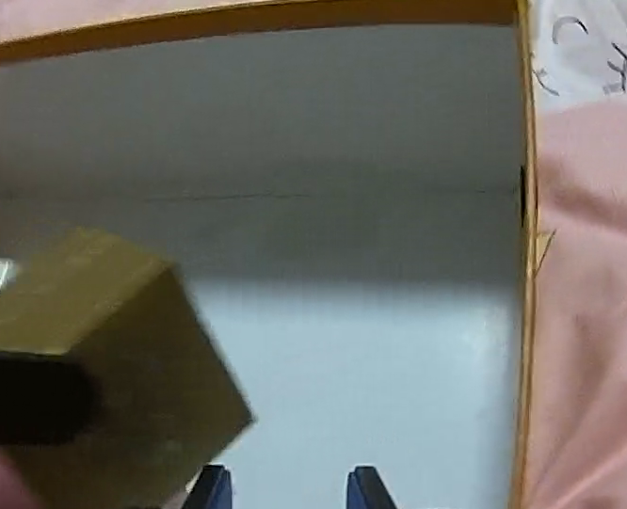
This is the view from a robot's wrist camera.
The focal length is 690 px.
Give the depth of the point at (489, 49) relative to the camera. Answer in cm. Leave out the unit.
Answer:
22.6
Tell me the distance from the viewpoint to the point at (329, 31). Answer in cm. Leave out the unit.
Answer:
23.2
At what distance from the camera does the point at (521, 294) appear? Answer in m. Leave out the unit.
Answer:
0.276
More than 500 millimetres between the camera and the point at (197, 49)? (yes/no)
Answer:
no
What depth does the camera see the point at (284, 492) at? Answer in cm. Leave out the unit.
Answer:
25.6
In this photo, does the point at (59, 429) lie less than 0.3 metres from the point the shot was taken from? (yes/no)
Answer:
yes
